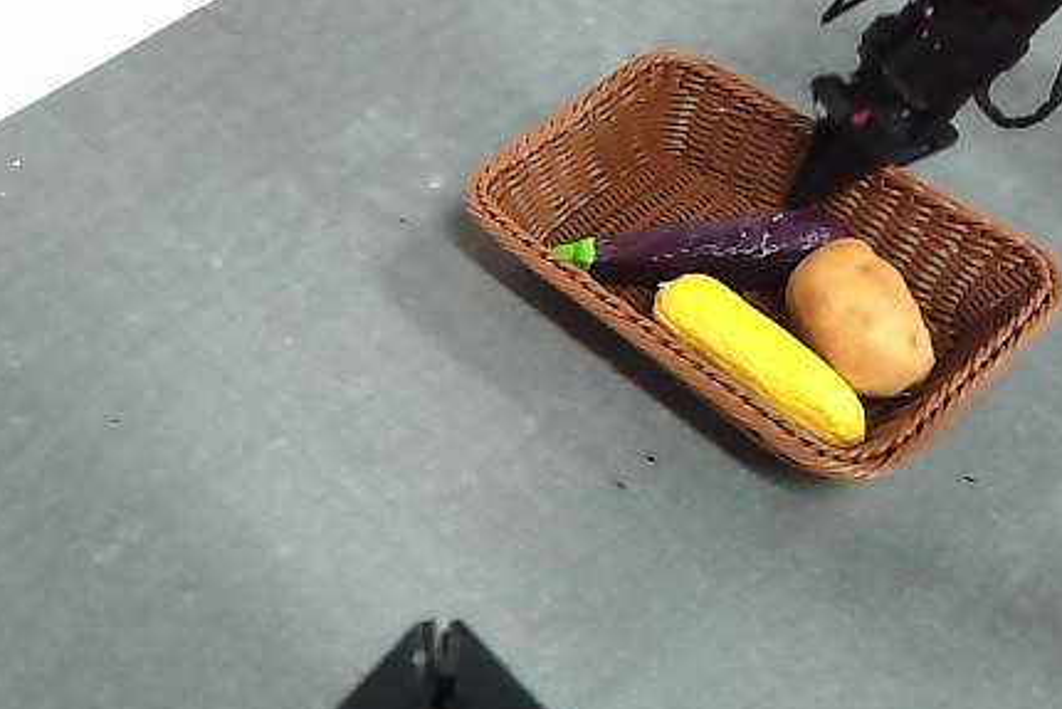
### Jaw opening for the corn cob at pixel x=754, y=354?
~3.8cm

### Find the distance between the eggplant at pixel x=702, y=240 and the camera.
~65.1cm

### Estimate the distance from the camera to the corn cob at pixel x=754, y=354.
~58.7cm

### Please estimate how far the tuber at pixel x=863, y=314 lies from the eggplant at pixel x=702, y=240.
~10.4cm

### Tell me the actual length of the corn cob at pixel x=754, y=354.
~13.3cm

